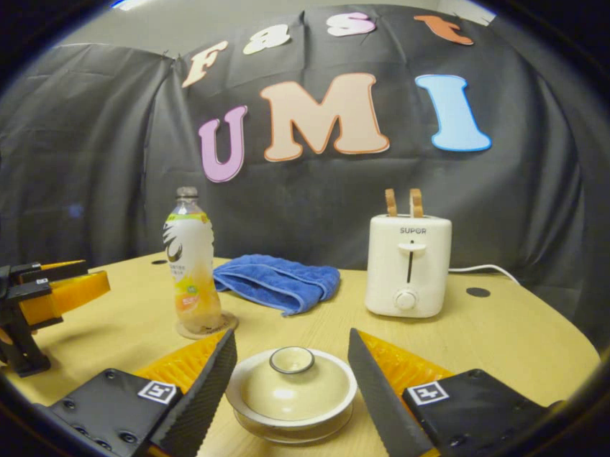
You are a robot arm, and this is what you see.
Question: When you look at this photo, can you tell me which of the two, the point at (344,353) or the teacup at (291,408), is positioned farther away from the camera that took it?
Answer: the point at (344,353)

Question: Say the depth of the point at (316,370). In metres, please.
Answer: 0.138 m

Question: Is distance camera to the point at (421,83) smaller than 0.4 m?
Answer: nope

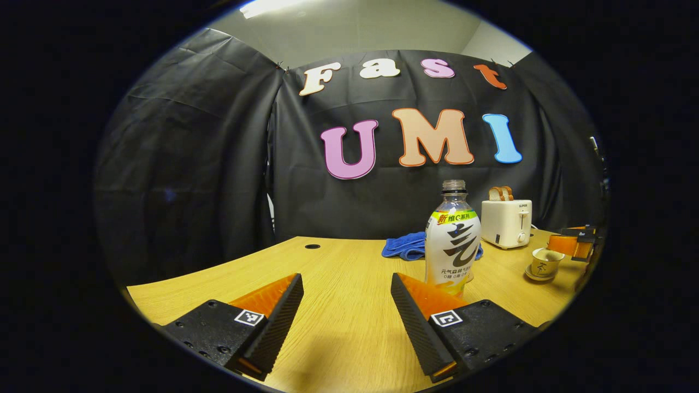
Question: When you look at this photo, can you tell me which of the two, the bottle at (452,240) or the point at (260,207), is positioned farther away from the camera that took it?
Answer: the point at (260,207)

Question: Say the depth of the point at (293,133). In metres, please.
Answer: 0.987 m

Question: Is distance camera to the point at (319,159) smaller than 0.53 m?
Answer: nope

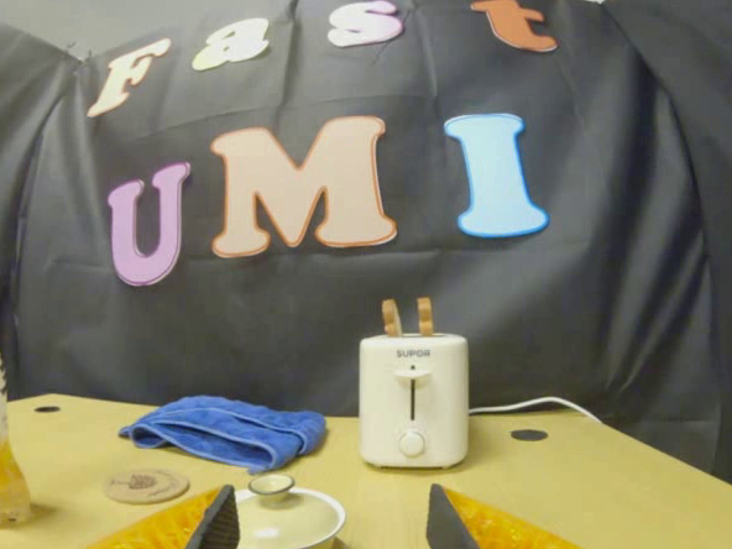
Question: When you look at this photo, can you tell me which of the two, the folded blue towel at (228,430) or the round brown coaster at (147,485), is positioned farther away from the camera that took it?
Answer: the folded blue towel

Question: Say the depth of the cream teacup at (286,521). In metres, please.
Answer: 0.195 m

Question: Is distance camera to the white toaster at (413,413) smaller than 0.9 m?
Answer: yep

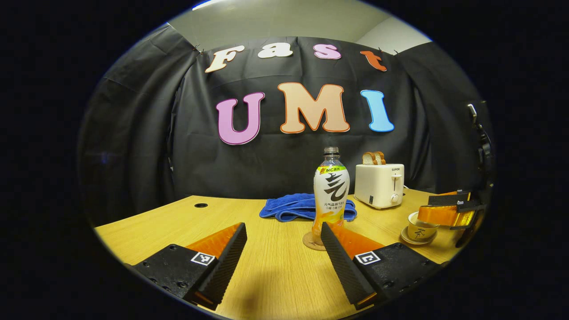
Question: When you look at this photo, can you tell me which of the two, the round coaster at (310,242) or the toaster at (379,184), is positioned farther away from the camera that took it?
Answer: the toaster

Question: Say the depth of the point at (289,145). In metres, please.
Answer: 0.762 m

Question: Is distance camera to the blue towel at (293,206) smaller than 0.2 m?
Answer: nope

